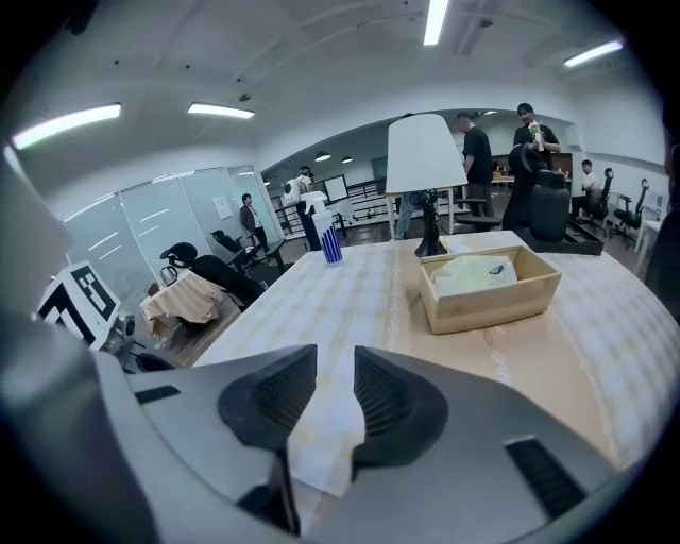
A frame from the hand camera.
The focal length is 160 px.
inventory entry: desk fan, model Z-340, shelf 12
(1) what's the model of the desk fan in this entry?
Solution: the desk fan is model Z-340.
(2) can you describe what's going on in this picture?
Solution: a gripper is held over a table covered with a checked cloth, with a lamp, a bottle and some other items on it. behind it is a bright office-like room with glass panels, black chairs and several people standing or sitting around.
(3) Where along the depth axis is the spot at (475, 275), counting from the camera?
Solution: 22.2 centimeters
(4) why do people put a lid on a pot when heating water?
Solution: it keeps the heat in so the water boils faster.
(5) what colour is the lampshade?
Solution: white or off-white
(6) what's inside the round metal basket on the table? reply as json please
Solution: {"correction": "the open container on the table is a rectangular wooden box, not a round metal basket", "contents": "something pale and crumpled-looking"}
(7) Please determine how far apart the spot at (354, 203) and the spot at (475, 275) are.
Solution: 312.8 centimeters
